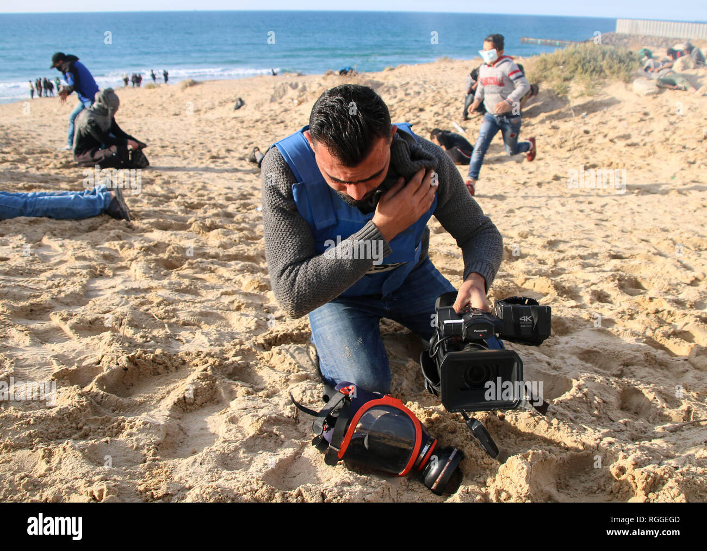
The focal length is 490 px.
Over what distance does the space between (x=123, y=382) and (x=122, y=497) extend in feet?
2.26

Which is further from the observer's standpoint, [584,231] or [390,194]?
[584,231]

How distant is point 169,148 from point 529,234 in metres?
5.61

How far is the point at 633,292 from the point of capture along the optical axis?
122 inches

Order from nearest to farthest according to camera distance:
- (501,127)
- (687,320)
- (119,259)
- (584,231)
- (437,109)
1. (687,320)
2. (119,259)
3. (584,231)
4. (501,127)
5. (437,109)

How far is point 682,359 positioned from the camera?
2.41 metres

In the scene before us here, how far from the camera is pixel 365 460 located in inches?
65.2

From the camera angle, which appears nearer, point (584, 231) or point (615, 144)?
point (584, 231)

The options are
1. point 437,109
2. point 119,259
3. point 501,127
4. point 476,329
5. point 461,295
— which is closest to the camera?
point 476,329

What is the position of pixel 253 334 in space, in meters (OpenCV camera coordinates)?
(-0.52, 0.30, 2.53)

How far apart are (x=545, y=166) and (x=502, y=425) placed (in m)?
5.32

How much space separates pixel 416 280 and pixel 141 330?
53.5 inches

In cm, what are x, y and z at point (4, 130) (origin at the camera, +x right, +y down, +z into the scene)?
(-545, -227, 766)

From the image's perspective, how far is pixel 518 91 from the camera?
5.40 m

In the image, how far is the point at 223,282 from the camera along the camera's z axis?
3080 mm

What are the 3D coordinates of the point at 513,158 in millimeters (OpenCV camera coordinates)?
(2229, -1635, 6820)

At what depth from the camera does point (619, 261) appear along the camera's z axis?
3529 mm

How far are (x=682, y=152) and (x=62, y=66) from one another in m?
7.89

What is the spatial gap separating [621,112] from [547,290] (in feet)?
19.1

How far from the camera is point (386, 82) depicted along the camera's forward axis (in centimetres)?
1138

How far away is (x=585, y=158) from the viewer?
6.50 m

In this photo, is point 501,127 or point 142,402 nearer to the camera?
point 142,402

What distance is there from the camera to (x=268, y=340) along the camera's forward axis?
2.46 meters
